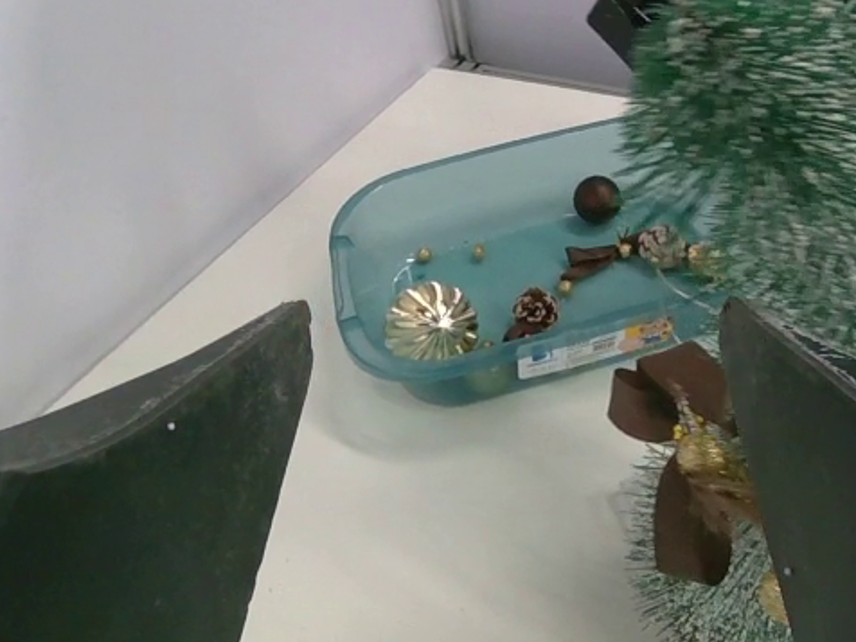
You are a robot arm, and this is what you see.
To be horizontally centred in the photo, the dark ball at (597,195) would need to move left.
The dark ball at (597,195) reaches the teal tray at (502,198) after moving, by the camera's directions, 0.093 meters left, 0.003 meters down and 0.018 meters forward.
